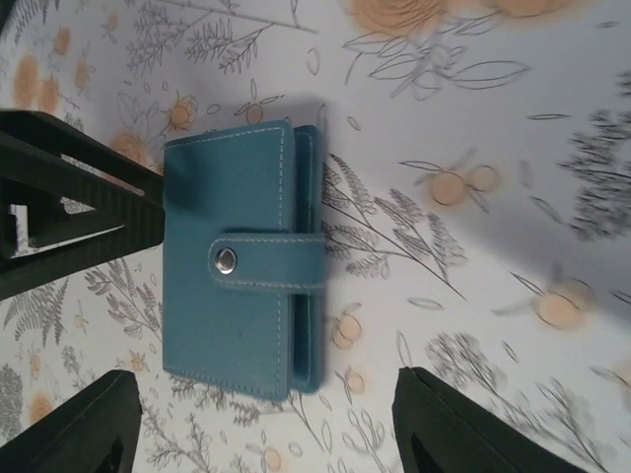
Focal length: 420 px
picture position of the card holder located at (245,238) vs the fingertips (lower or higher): Higher
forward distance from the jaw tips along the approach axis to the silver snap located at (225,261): 0.073 m
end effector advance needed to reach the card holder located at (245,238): 0.073 m
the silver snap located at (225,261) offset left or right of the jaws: Left 0.019 m
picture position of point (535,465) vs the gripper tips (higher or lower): Lower
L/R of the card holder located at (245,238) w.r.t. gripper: Left
